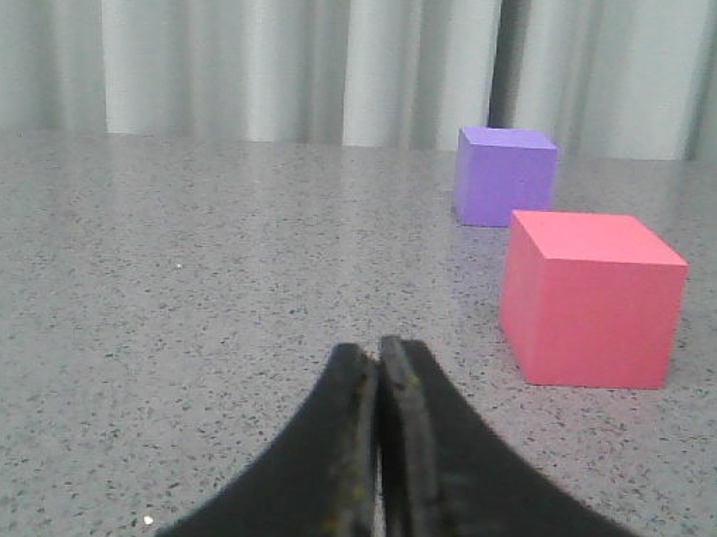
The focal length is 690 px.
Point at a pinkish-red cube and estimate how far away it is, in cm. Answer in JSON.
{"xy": [593, 283], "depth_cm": 28.8}
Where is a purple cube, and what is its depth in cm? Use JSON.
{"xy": [505, 166], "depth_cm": 48.2}
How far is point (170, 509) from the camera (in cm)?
22.3
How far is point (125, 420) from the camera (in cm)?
26.5
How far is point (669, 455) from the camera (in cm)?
26.5
